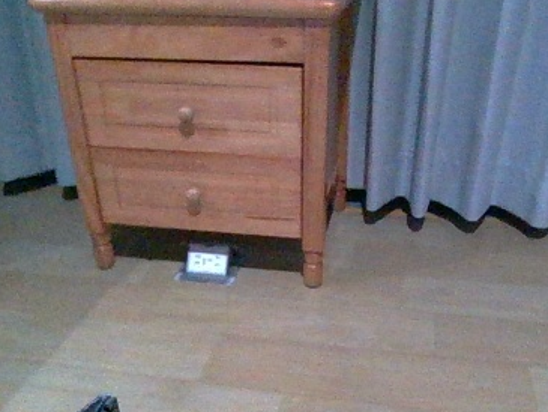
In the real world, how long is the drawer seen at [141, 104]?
I'd put the drawer seen at [141, 104] at 35.5 cm.
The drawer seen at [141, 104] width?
I'd estimate 13.4 cm.
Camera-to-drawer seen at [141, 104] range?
I'd say 94.5 cm.
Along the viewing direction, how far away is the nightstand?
Approximately 92.0 cm.
